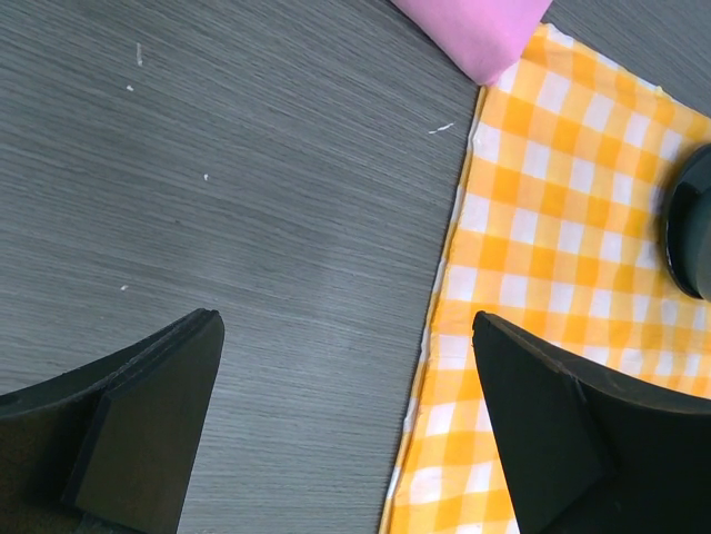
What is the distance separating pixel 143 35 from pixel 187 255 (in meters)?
0.113

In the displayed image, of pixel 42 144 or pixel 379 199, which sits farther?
pixel 379 199

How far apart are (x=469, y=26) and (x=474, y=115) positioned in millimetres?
62

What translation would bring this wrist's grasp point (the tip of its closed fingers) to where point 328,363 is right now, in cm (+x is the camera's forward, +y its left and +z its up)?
(13.1, 1.5, -4.2)

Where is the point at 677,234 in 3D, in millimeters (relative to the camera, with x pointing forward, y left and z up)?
(390, -290, 32)

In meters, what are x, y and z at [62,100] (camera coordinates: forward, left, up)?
(0.206, 0.141, 0.081)

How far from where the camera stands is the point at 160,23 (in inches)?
8.67

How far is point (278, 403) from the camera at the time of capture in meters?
0.269

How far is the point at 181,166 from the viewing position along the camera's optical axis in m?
0.231

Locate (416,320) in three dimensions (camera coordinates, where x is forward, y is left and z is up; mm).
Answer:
(305, -42, -36)

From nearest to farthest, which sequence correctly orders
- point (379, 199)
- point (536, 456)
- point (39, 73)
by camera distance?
1. point (536, 456)
2. point (39, 73)
3. point (379, 199)

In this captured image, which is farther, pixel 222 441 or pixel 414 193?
pixel 414 193

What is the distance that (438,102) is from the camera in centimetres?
29.3

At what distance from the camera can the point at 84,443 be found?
0.241 feet

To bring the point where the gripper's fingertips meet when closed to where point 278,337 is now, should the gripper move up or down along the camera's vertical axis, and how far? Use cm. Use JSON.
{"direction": "down", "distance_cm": 2.3}

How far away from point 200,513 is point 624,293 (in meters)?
0.379

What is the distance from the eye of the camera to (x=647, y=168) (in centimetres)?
38.2

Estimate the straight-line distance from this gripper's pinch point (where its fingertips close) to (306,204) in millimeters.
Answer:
129

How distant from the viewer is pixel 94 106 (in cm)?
21.2

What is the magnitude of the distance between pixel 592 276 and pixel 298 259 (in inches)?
10.15

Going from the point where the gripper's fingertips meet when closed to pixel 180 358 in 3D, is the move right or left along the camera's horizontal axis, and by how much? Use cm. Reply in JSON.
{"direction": "left", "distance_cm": 4.2}

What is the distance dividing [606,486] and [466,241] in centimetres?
24.6

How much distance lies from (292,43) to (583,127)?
237mm

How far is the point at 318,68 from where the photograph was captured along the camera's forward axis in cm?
25.7

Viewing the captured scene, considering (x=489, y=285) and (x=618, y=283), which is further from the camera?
(x=618, y=283)

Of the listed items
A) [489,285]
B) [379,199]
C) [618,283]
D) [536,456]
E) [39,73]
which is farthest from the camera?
[618,283]

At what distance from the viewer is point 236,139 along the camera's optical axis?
242 millimetres
